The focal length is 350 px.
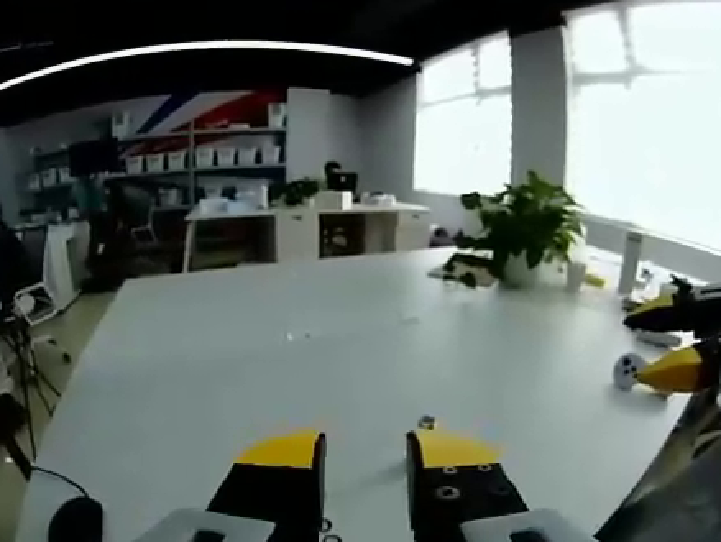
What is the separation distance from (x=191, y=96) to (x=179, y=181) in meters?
1.40

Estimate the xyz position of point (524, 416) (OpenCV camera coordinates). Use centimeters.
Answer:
(23.3, 20.5, 42.3)

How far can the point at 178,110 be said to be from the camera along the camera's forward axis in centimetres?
441.4

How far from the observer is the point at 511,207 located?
1013 millimetres

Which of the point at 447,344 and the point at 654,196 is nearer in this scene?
the point at 447,344

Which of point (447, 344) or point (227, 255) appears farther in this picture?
point (227, 255)

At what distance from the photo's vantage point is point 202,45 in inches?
122.44

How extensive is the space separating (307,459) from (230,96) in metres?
5.76

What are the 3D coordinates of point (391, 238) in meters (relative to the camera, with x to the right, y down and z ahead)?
(0.327, -0.335, 3.628)

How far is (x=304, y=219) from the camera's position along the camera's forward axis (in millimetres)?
3144

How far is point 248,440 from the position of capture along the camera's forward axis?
381 millimetres

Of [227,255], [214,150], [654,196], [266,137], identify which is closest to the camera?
[654,196]

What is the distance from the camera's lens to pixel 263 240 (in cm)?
402.7

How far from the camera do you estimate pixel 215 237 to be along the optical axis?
14.592 ft

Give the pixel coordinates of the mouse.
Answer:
(71, 539)

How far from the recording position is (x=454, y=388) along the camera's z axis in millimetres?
506

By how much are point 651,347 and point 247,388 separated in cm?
85.3

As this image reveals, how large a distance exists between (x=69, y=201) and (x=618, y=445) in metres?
4.70
